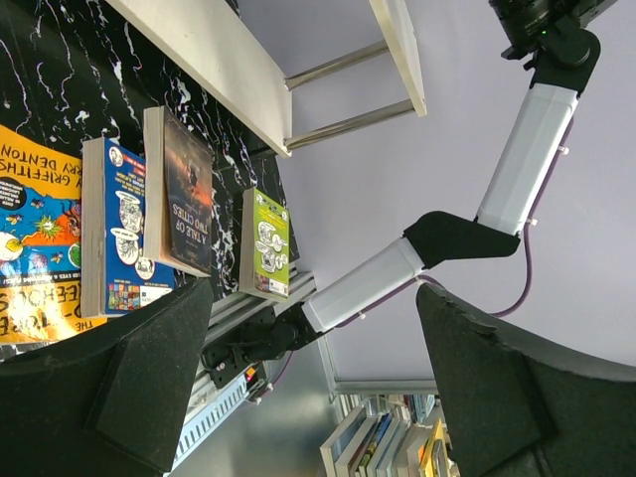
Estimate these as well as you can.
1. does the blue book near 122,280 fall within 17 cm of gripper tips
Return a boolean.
False
